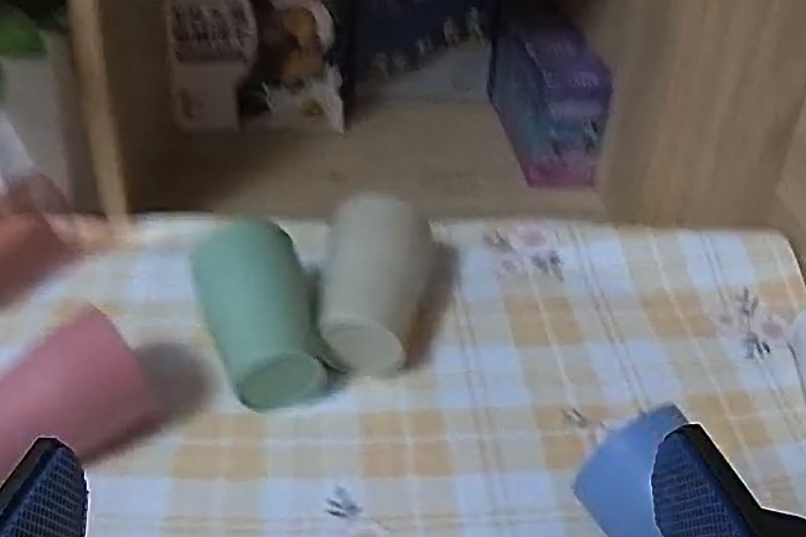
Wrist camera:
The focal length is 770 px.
* **the green cup located at (253, 289) depth value:** 18 in
* **the green cup located at (253, 289) major axis length:** 5 in
